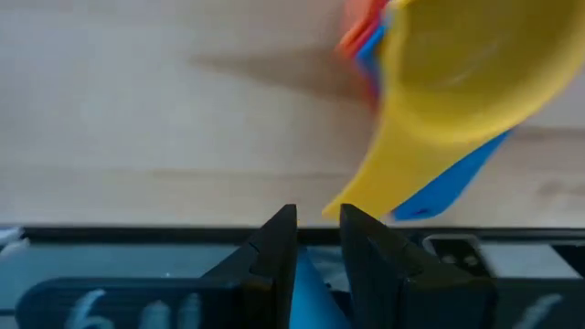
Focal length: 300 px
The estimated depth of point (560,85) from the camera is 11.0 centimeters.
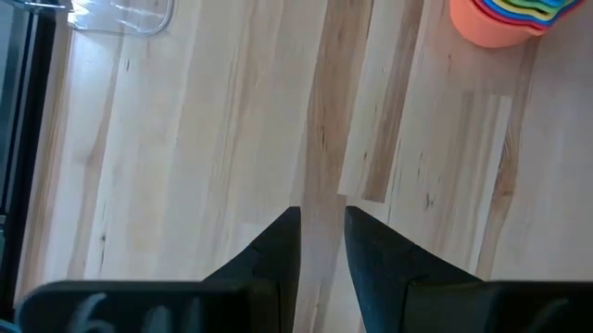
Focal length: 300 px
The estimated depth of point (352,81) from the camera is 28.5 centimeters.
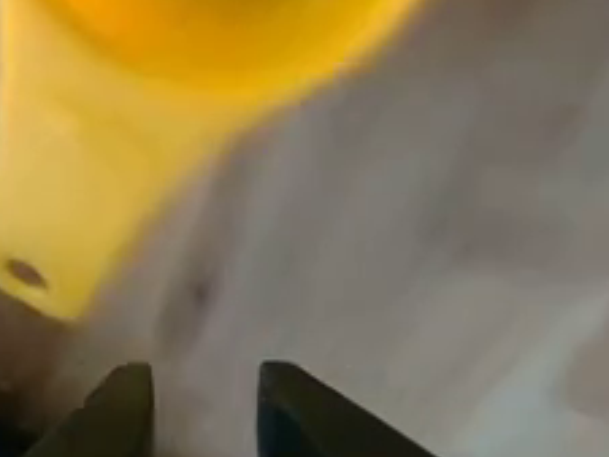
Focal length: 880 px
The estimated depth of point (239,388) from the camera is 22.2 centimeters.
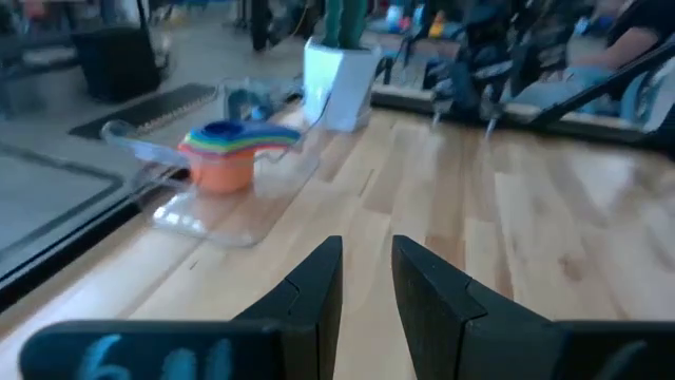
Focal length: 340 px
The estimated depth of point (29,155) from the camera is 225.6 centimeters.
